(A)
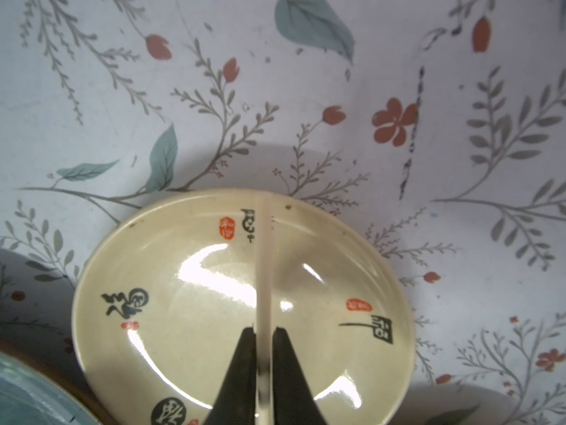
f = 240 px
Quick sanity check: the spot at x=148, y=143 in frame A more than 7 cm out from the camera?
Yes

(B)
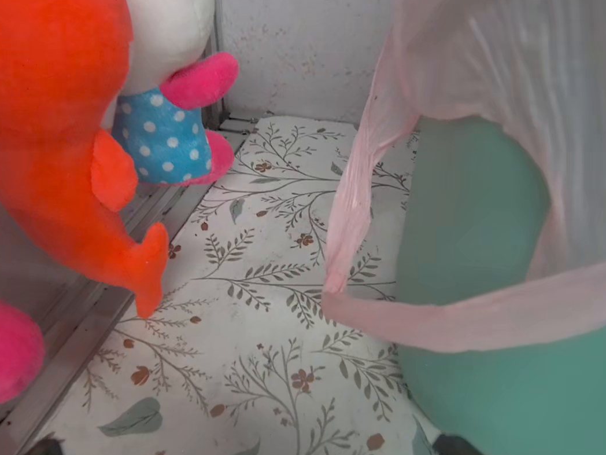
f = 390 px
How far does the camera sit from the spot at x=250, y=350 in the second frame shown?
Around 23.5 cm

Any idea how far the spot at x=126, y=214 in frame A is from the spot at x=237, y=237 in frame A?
Around 5.2 cm

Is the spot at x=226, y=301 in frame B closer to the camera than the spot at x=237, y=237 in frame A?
No

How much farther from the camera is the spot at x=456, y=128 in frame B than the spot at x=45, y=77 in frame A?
4.5 cm

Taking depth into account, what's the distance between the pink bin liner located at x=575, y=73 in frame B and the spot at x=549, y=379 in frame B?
Around 11.2 cm

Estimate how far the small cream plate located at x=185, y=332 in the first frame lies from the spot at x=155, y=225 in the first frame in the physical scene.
Around 6.0 cm

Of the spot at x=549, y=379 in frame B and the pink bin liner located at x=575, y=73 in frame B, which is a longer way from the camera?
The spot at x=549, y=379 in frame B

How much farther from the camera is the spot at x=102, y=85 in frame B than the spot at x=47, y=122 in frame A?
7.1 cm

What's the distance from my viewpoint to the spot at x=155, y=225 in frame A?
Around 9.1 cm

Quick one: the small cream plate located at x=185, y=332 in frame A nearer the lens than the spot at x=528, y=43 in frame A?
No

